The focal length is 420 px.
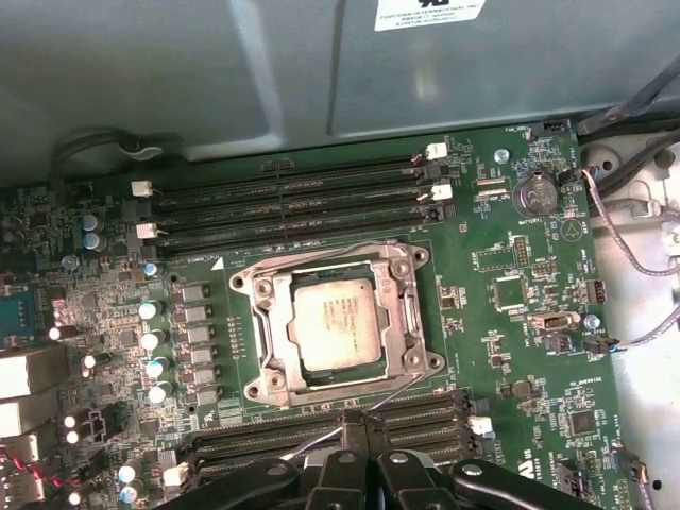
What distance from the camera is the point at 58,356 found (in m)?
0.202

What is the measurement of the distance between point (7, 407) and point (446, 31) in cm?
22.6

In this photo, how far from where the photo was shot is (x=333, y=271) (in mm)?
214

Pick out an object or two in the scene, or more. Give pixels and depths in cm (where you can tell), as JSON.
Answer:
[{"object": "thin wire lever", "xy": [400, 391]}, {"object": "cpu cover", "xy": [260, 288], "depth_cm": 20.8}]

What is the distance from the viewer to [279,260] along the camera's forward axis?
8.40 inches

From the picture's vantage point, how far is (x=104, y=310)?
0.209m

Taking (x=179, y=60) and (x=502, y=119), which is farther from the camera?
(x=502, y=119)

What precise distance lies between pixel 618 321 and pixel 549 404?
0.066 m

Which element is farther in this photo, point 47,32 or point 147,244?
point 147,244

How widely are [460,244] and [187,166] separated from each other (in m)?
0.147

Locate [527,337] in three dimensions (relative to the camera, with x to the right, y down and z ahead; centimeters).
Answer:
(9.9, 4.1, 22.1)

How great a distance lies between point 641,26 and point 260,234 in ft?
0.568

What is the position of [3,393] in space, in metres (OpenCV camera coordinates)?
(-0.144, 0.057, 0.178)

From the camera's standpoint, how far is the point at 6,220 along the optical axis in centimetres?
20.4

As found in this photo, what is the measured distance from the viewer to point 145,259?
19.8 centimetres

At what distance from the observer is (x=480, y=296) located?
8.67 inches

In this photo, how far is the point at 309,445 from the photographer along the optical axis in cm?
20.8

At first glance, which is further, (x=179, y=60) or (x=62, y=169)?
(x=62, y=169)
